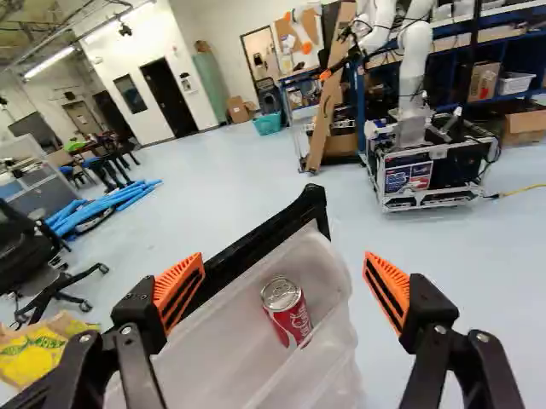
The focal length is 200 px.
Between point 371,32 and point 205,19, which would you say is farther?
point 205,19

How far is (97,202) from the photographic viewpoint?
8.557ft

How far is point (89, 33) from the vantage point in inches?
179.69

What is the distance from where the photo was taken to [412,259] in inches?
42.56

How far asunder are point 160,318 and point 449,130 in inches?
59.22

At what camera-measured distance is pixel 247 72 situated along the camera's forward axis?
6103 mm

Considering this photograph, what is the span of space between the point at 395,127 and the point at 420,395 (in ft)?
4.96

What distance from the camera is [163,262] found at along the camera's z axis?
1.55m

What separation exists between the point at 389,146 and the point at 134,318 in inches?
59.21

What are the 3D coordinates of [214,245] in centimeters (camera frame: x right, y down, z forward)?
(-51.3, 25.6, 156.4)

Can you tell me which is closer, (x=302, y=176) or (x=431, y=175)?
(x=431, y=175)

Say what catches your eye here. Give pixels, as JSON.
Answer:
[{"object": "red drink can", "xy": [286, 313]}, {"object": "yellow bag", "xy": [43, 351]}]

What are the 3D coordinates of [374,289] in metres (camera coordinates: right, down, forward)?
(0.073, 0.060, 0.159)

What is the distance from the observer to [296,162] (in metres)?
2.56

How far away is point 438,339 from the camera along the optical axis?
9.9 cm

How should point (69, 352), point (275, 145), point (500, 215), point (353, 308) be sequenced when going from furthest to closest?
point (275, 145) > point (500, 215) > point (353, 308) > point (69, 352)

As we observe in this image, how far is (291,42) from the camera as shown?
216.16 inches

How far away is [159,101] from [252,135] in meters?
3.86
